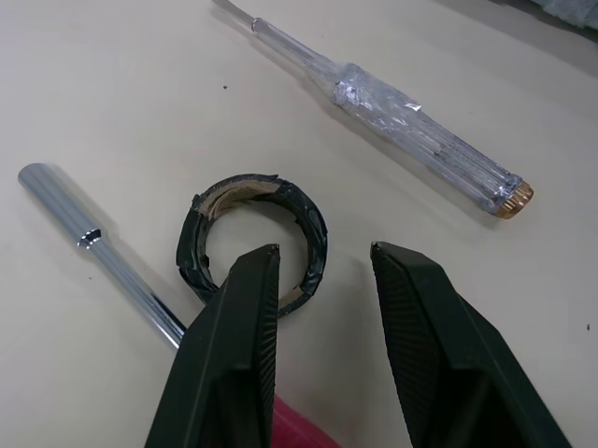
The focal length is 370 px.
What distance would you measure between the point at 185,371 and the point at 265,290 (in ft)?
0.068

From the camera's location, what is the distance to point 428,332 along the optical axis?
62mm

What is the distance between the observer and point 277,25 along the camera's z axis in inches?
6.08

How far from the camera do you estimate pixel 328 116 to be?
141 mm

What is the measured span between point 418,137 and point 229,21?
0.098 m

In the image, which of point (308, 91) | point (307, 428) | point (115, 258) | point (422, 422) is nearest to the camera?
point (422, 422)

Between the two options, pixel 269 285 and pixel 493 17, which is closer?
pixel 269 285

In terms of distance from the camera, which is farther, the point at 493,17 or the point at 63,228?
the point at 493,17

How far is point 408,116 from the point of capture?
0.130 metres

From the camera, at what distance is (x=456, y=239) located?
12.2cm

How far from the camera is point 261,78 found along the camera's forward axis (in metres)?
0.149

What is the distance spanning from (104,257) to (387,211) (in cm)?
9.5

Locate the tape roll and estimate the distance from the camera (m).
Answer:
(313, 229), 0.110 m

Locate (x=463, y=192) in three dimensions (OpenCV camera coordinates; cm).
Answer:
(5.6, -1.1, 12.2)

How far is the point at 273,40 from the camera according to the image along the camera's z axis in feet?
0.493

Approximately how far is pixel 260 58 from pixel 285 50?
0.44 inches

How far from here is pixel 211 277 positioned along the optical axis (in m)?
0.113

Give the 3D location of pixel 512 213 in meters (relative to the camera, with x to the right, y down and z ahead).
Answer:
(0.068, -0.004, 0.113)
